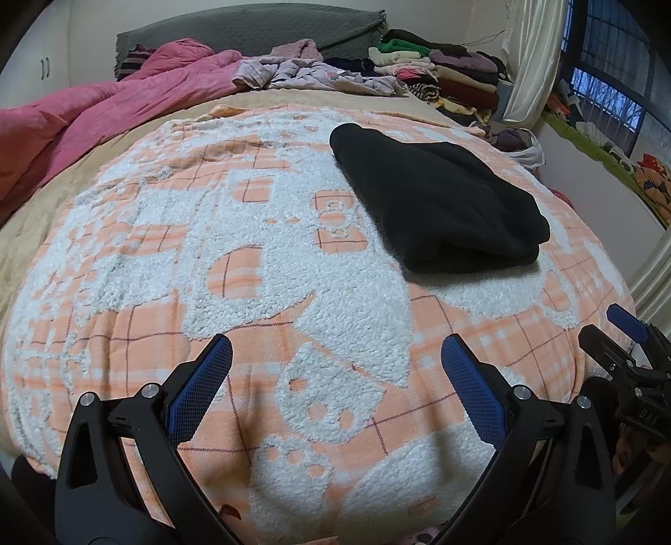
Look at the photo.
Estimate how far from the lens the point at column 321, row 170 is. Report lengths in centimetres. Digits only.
32.1
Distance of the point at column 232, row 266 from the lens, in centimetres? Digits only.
19.4
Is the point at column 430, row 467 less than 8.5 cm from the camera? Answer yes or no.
No.
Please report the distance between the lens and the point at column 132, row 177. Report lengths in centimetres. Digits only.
26.1
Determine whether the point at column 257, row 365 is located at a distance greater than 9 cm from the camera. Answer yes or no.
Yes.
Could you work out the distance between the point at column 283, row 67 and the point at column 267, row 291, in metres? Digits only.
1.065
